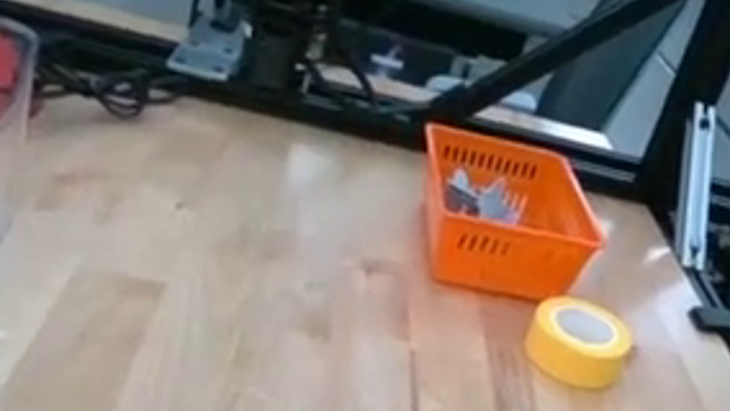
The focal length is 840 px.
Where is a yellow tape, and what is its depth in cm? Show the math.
Pixel: (579, 340)
Endpoints: (530, 326), (622, 359)
Size in pixels = √((622 - 530)² + (359 - 326)²) = 98 px
Actual size ≈ 5.7 cm
Distance = focal length × actual size / size in pixels = 840 × 5.7 / 98 = 48.9 cm
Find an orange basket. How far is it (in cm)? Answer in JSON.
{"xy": [523, 260], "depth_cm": 53.5}
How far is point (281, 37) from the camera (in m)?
0.690
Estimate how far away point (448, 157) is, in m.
0.637
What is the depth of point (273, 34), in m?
0.691
